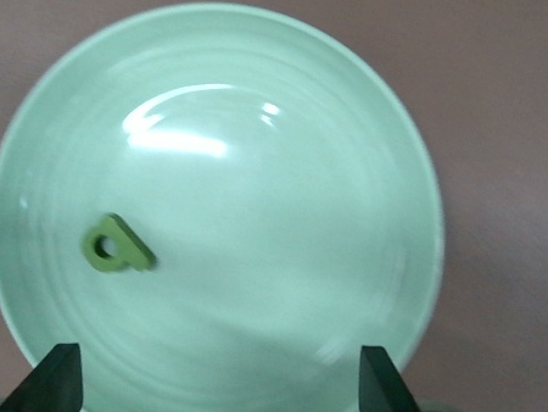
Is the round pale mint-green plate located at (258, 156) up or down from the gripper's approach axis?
up
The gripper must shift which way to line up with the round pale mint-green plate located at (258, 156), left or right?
right
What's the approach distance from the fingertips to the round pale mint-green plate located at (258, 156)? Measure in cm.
6.5 centimetres
